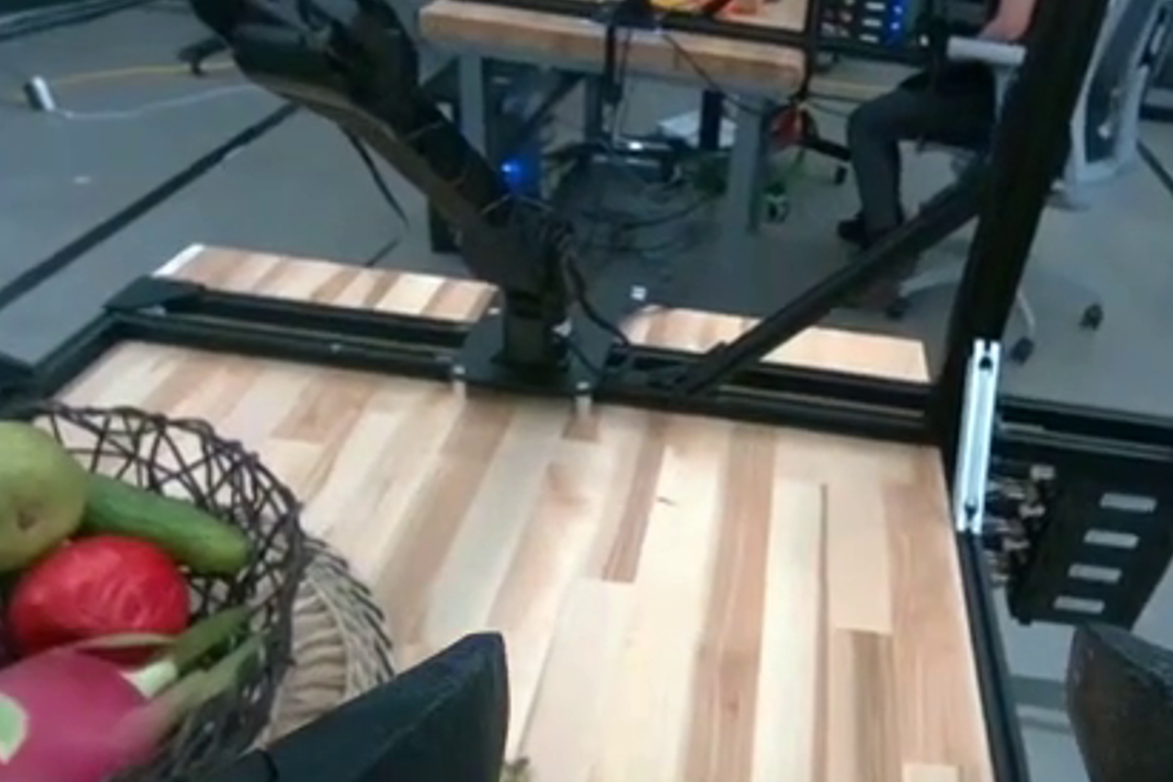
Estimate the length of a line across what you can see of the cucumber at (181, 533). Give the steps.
Actual size: about 9.1 cm
Edges: (89, 498), (246, 559)
Size in the image = sqrt((246 - 89)^2 + (559 - 498)^2) = 168 px
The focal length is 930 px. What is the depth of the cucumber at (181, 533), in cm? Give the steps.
Depth = focal length * actual size / size in the image = 930 * 9.1 / 168 = 50.4 cm
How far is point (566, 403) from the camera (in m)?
0.797
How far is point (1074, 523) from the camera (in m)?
0.832
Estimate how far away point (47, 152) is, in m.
3.049
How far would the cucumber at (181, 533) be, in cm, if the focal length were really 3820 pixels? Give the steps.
Depth = focal length * actual size / size in the image = 3820 * 9.1 / 168 = 206.9 cm
